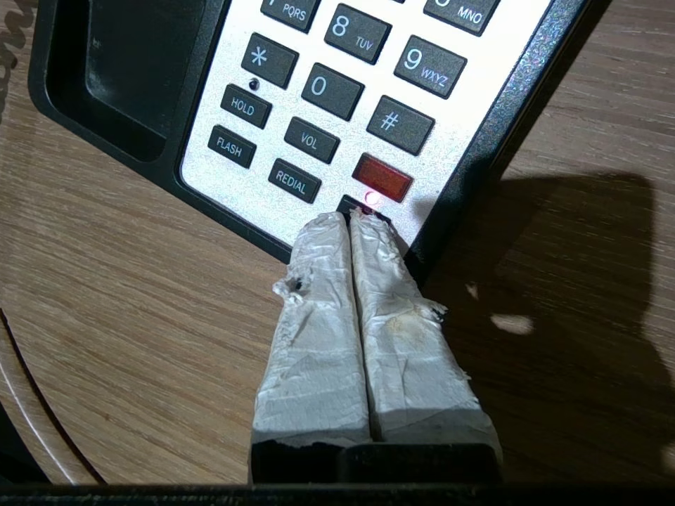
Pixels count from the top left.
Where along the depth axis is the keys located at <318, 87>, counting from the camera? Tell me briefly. 11.9 cm, roughly.
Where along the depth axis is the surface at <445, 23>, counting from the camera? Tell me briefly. 10.7 cm, roughly.
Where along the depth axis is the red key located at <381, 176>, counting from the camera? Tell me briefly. 12.0 cm, roughly.
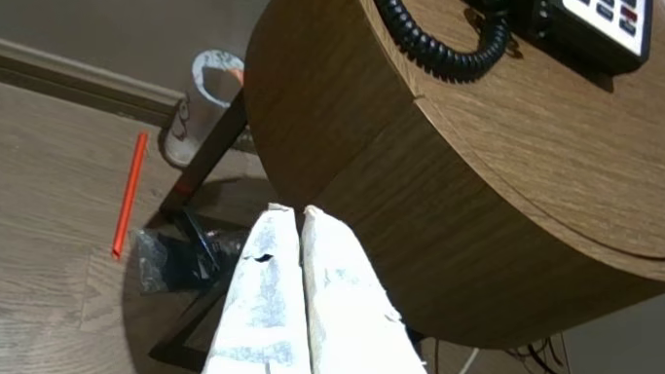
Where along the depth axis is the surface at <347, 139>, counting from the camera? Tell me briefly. 43.8 cm, roughly.
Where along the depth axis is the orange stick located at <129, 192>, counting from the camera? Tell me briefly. 96.1 cm, roughly.
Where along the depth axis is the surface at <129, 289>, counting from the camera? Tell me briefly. 88.2 cm, roughly.
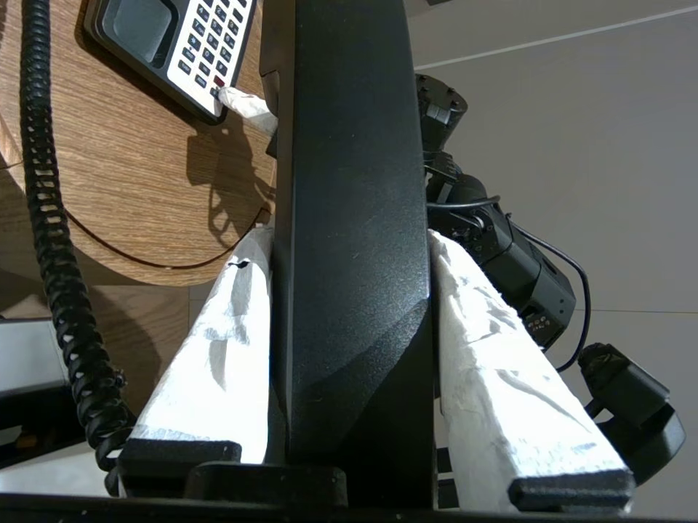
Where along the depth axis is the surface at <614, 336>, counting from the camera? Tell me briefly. 90.3 cm, roughly.
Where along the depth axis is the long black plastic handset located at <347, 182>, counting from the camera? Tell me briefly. 10.4 cm, roughly.
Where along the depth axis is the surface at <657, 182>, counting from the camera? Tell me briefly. 88.6 cm, roughly.
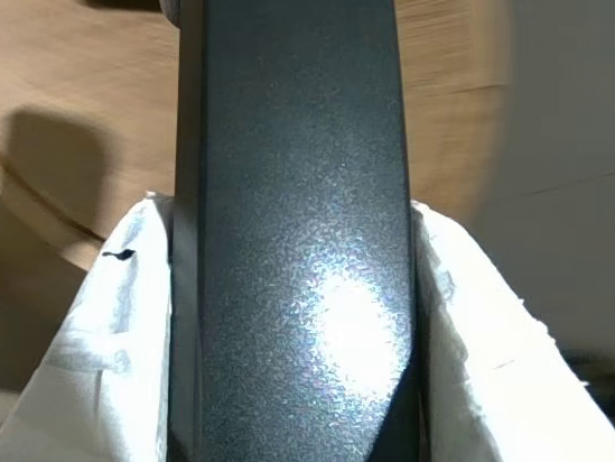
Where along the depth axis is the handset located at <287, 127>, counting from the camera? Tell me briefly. 10.5 cm, roughly.
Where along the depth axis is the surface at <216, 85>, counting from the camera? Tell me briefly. 10.5 cm, roughly.
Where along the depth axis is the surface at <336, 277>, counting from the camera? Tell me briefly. 9.6 cm, roughly.
